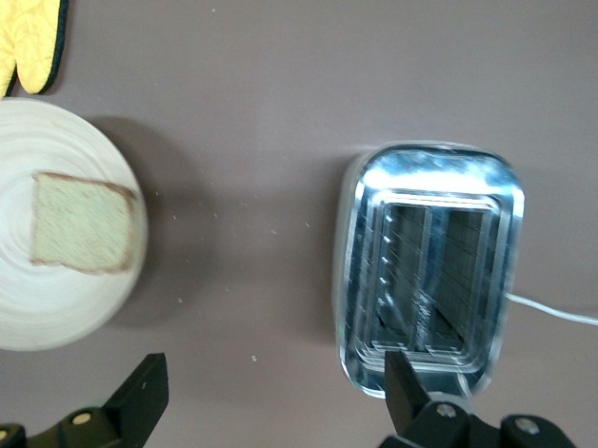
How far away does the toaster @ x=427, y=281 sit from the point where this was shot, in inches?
~13.4 in
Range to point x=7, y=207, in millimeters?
~501 mm
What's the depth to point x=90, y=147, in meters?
~0.484 m
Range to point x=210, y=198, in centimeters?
~52.0 cm
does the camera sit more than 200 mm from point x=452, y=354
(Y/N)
Y
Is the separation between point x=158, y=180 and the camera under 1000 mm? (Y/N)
Y
